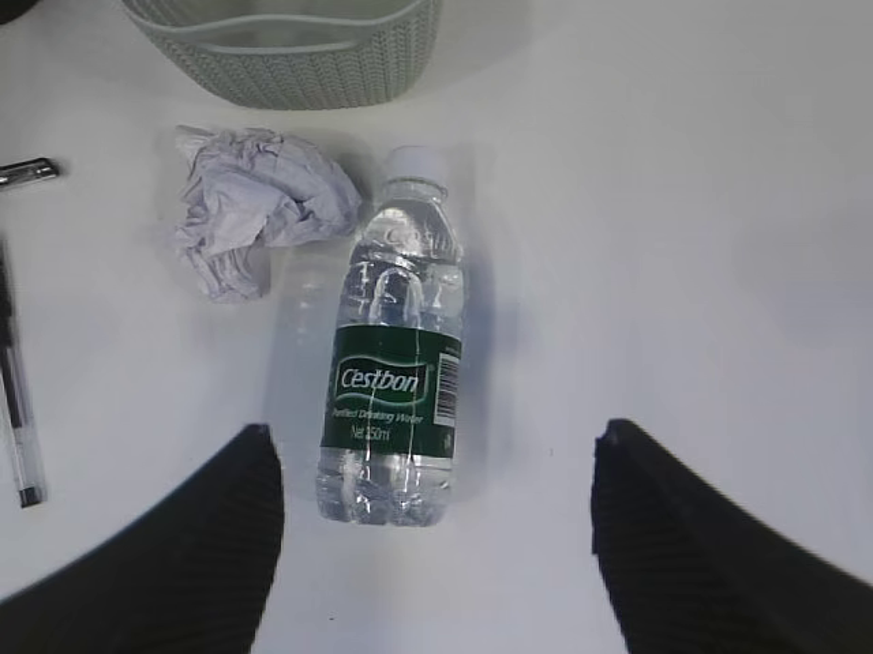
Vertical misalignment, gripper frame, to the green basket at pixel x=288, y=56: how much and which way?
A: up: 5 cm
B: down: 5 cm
A
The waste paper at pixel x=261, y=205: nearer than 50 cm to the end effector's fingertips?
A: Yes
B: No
A
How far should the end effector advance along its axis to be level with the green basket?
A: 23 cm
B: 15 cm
A
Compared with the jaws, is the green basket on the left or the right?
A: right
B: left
B
